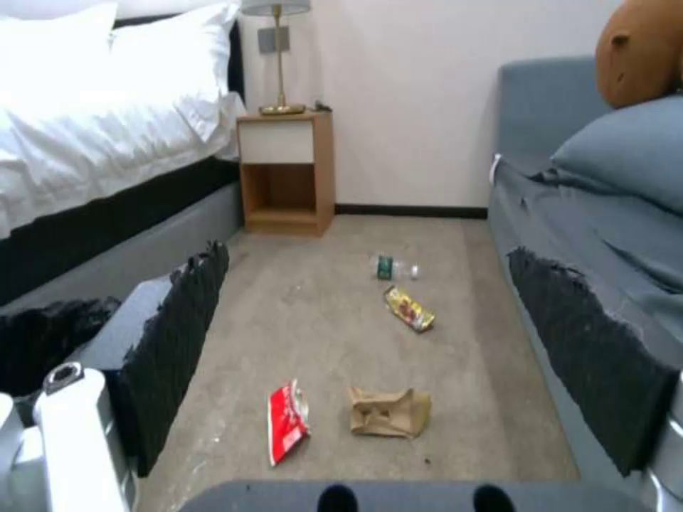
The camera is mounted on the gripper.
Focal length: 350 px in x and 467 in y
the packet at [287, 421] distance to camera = 0.73m.
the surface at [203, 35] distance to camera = 1.70m.
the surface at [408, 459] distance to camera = 0.69m.
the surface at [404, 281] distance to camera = 1.29m.
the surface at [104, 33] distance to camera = 1.84m.
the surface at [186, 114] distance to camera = 1.33m.
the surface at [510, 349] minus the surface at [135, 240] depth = -0.22m.
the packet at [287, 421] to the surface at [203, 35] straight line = 1.57m.
